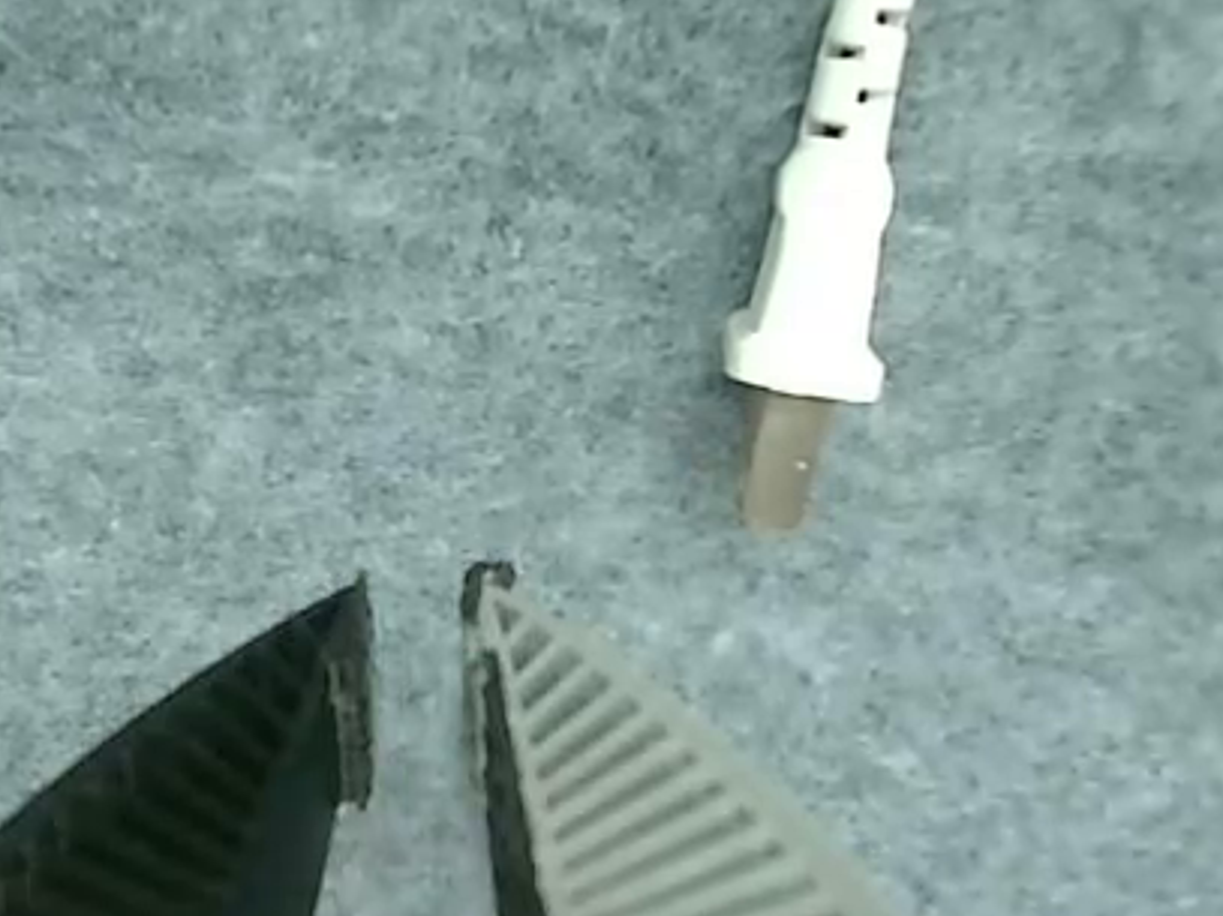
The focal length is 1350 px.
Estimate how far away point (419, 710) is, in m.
0.168
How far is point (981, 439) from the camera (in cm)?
15.0
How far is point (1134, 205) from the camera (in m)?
0.139
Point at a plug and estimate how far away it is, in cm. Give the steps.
Position in the image: (797, 346)
Endpoints: (792, 526), (830, 11)
Span in pixels = sqrt((830 - 792)^2 + (526 - 11)^2) = 516 px
Real span ≈ 4.9 cm
Distance = focal length * real span / span in pixels = 1350 * 4.9 / 516 = 12.8 cm
